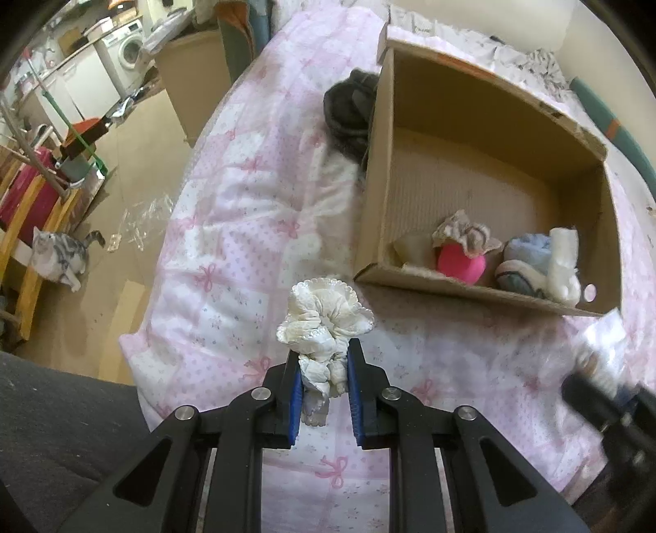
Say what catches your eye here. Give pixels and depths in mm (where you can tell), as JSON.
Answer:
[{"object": "bed", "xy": [255, 213], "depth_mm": 225}, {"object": "beige lace scrunchie", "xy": [467, 233]}, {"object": "pink ball", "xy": [461, 263], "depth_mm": 186}, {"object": "open cardboard box", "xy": [372, 197]}, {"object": "cream lace scrunchie", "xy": [326, 316]}, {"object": "grey tabby cat", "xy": [59, 255]}]

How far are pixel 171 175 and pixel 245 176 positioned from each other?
97.0 cm

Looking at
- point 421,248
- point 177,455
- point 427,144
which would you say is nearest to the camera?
point 177,455

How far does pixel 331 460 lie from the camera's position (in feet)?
0.471

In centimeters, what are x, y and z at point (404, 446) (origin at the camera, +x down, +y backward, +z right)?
(4.6, -5.5, 2.2)

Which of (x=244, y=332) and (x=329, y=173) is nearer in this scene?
(x=244, y=332)

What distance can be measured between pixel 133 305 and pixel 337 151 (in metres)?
0.648

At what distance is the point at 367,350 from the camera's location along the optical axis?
17.8cm

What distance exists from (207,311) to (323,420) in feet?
0.449

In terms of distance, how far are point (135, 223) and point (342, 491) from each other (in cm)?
111.9

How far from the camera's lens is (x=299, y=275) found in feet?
0.651

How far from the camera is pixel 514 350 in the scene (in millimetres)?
180

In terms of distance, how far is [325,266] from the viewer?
8.09 inches

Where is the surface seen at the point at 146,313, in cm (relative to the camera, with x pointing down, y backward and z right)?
(3.4, -20.6, -18.0)

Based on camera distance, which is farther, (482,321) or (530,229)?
(530,229)

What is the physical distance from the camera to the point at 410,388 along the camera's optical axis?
0.569ft

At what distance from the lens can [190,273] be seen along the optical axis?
0.202 meters

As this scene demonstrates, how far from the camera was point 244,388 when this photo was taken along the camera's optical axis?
0.169m
